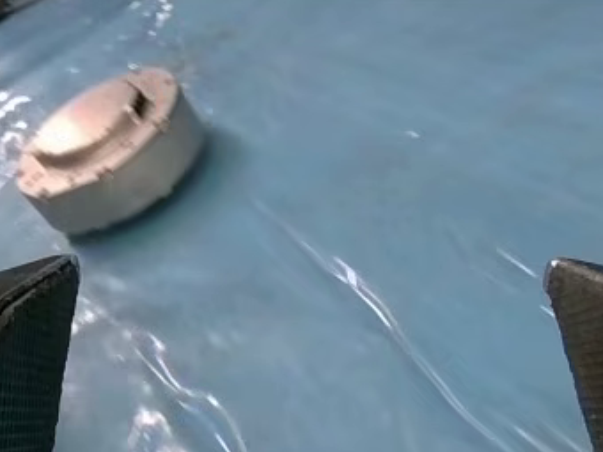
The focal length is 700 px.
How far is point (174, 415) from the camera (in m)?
0.229
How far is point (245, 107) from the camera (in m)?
0.364
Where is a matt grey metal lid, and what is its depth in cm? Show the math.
Pixel: (112, 151)
Edges: (32, 203), (189, 103)
Size in pixels = √((189 − 32)² + (203 − 103)²) = 186 px
Real size ≈ 8.7 cm
Depth = focal length × real size / size in pixels = 700 × 8.7 / 186 = 32.7 cm
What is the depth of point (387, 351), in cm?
20.8
